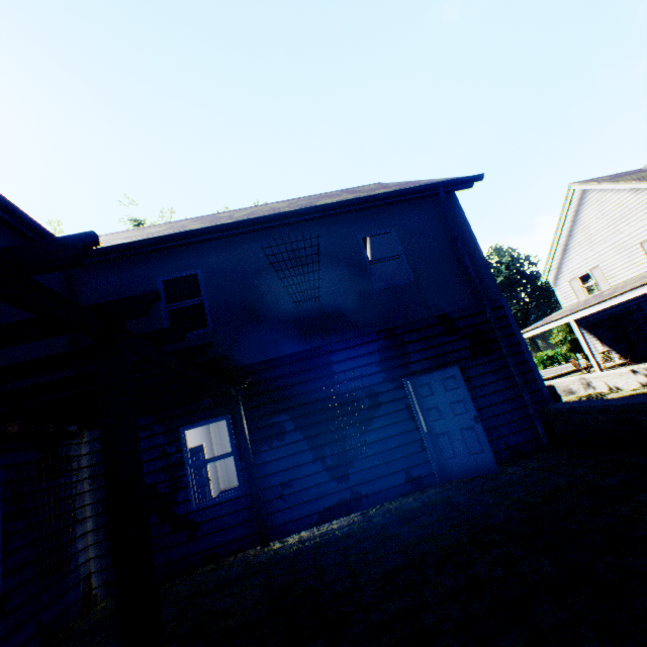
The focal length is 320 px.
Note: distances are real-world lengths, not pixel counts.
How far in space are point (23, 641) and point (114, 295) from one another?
5874mm

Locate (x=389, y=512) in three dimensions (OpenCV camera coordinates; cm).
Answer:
(123, 349, 599)

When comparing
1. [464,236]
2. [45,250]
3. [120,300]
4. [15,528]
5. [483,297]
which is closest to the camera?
[45,250]

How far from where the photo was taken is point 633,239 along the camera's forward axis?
18.2m

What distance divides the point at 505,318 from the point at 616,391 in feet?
34.7

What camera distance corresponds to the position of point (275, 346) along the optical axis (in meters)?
7.38

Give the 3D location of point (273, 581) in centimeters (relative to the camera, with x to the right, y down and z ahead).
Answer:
(-71, 366, 458)

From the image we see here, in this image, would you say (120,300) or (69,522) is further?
(69,522)

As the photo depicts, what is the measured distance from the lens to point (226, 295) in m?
7.65

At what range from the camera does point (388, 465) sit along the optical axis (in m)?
6.81

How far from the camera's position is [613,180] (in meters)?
18.8

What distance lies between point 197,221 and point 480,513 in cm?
1098

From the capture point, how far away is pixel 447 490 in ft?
20.4

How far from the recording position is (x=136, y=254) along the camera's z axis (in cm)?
771

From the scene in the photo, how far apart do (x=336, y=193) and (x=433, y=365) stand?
337 inches

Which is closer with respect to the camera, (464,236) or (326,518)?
(326,518)

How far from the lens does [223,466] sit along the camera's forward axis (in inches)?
615

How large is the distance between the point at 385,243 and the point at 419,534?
37.9ft

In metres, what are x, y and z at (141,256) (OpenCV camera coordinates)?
(-4.39, -1.62, 7.79)

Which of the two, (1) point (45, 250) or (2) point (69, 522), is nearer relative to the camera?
(1) point (45, 250)

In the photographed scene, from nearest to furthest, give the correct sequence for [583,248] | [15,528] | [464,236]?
[15,528] < [464,236] < [583,248]

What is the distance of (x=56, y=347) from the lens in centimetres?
646

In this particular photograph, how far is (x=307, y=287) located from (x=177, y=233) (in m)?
3.28
